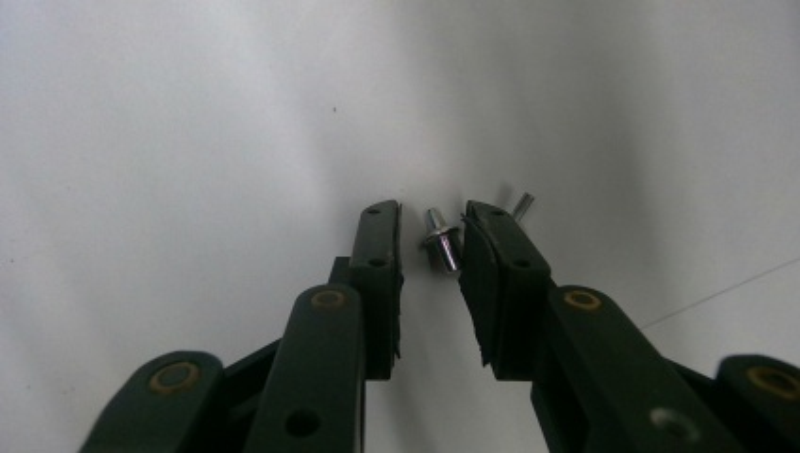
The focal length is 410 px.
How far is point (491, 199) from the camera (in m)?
0.109
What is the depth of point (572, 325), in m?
0.060
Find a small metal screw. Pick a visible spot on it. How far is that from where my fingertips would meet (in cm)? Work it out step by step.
Where the fingertips would meet: at (431, 250), depth ≈ 11.2 cm
Small metal screw: at (442, 242), depth ≈ 10.6 cm
Ahead = object depth − fingertip depth = 10.6 − 11.2 = -0.6 cm
Right of the fingertips ≈ 0.2 cm
Down from the fingertips ≈ -0.2 cm
Total distance = √(ahead² + right² + down²) = √((-0.6)² + 0.2² + (-0.2)²) = 0.7 cm
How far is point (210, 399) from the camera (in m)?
0.051
